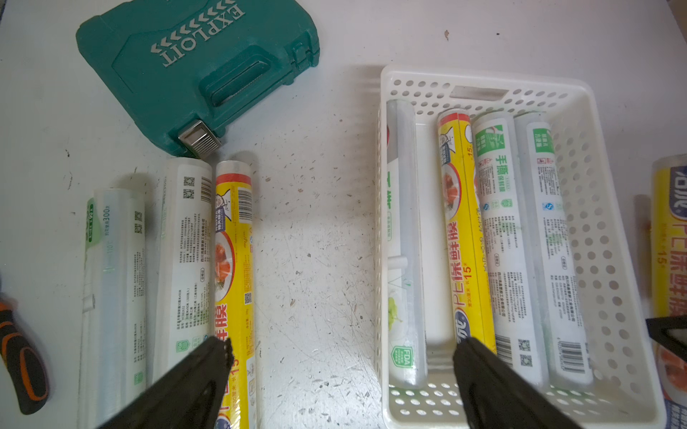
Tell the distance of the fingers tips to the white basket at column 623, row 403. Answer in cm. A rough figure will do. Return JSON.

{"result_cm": 32}

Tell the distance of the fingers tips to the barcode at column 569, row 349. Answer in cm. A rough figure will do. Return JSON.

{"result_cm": 30}

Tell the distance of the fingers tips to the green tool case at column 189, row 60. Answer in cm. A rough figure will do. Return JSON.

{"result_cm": 34}

